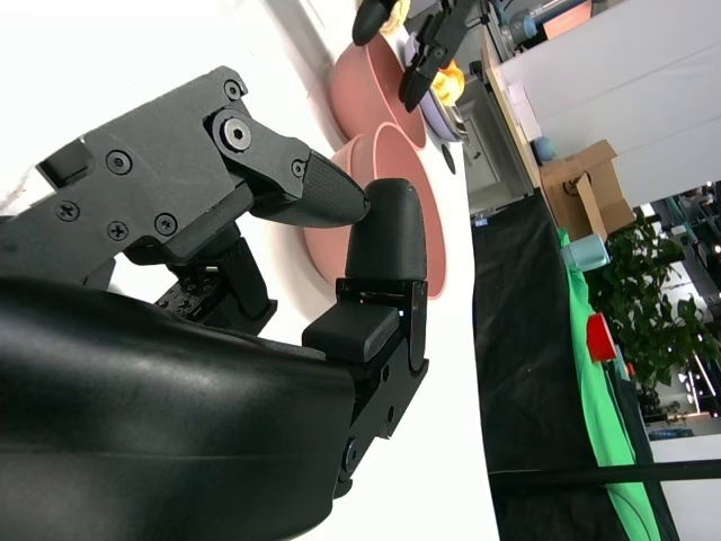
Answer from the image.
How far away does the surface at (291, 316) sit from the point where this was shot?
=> 27 cm
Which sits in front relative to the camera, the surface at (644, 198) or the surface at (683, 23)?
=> The surface at (683, 23)
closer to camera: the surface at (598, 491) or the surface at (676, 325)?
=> The surface at (598, 491)
